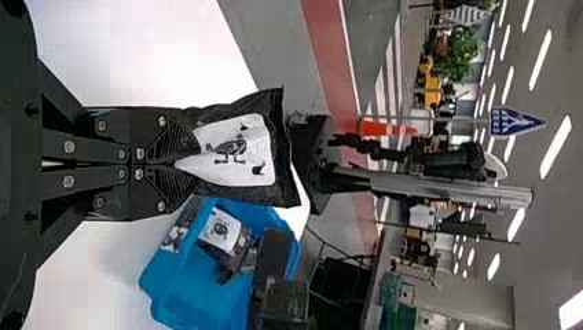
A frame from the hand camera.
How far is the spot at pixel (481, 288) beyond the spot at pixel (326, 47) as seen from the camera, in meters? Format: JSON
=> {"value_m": 3.38}
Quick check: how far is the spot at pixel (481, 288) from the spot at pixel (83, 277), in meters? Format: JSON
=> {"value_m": 7.72}
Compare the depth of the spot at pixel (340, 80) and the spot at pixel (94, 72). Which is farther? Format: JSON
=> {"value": "spot at pixel (340, 80)"}
